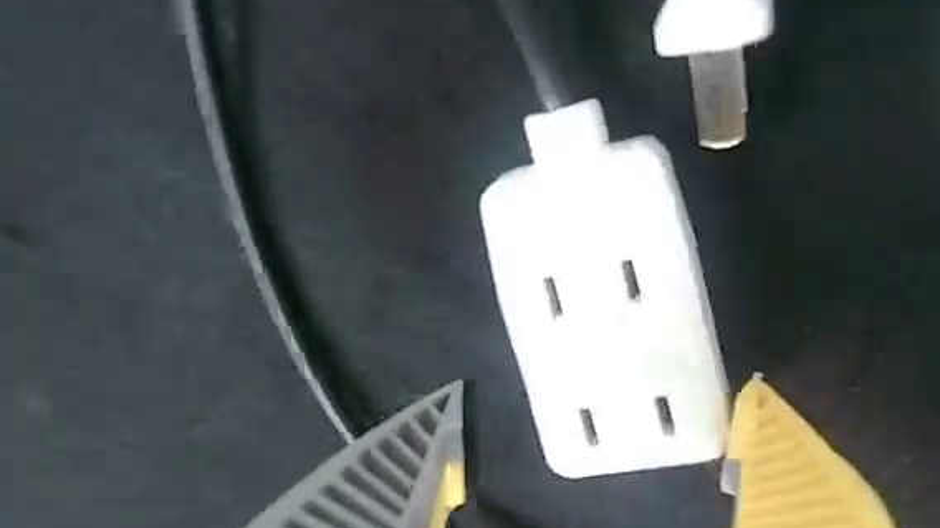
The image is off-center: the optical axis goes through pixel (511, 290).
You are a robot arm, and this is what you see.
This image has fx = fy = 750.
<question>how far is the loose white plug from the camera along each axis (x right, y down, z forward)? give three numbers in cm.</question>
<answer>[2.5, -3.6, 9.5]</answer>
